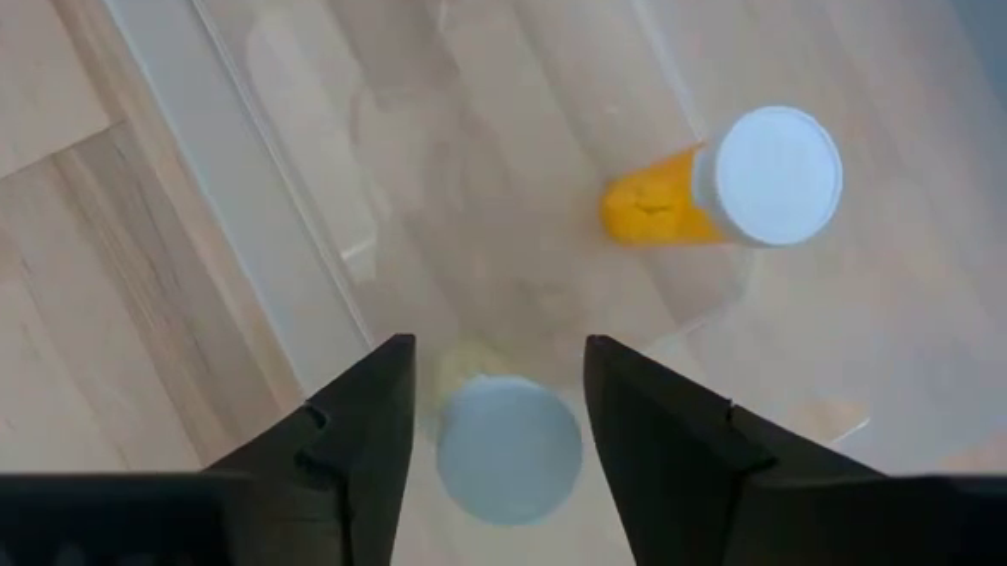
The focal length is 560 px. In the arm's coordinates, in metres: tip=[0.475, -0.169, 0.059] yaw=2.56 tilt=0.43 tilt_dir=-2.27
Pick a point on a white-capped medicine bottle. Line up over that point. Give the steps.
White-capped medicine bottle: at (506, 446)
Spot straight below the gripper: (480, 336)
Offset right in the image ≈ -0.003 m
Offset up in the image ≈ -0.013 m
Image right, in the arm's axes = (cos(yaw), sin(yaw)) = (cos(2.56), sin(2.56)) = (-0.836, 0.549)
Image up, in the arm's axes = (-sin(yaw), cos(yaw)) = (-0.549, -0.836)
Move = offset right * image right + offset up * image up = -0.003 * (-0.836, 0.549) + (-0.013) * (-0.549, -0.836) = (0.010, 0.009) m
New position = tip + move = (0.475, -0.169) + (0.010, 0.009) = (0.485, -0.160) m
Length of the move = sqrt(0.010^2 + 0.009^2) = 0.013 m
Lined up to begin with (within 0.02 m)? 0.013 < 0.02, so yes
